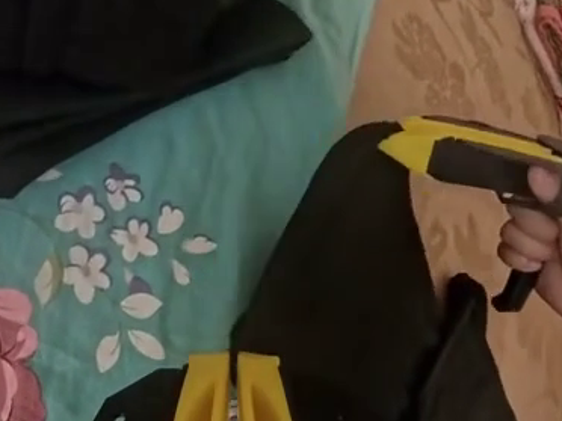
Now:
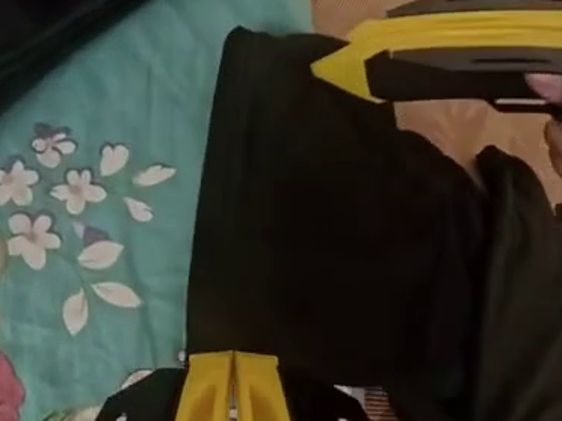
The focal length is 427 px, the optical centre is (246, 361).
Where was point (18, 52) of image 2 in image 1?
[140, 101]
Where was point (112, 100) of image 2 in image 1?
[180, 163]
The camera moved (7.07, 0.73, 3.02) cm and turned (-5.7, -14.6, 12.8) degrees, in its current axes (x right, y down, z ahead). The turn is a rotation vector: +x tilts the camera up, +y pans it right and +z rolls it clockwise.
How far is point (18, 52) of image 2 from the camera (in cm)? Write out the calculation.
Same point in image 1: (140, 101)
Lens distortion: too large to triangulate
Estimated depth: about 15.0 cm
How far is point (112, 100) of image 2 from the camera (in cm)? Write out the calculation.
Same point in image 1: (180, 163)
Lens distortion: too large to triangulate
Estimated depth: about 21.8 cm
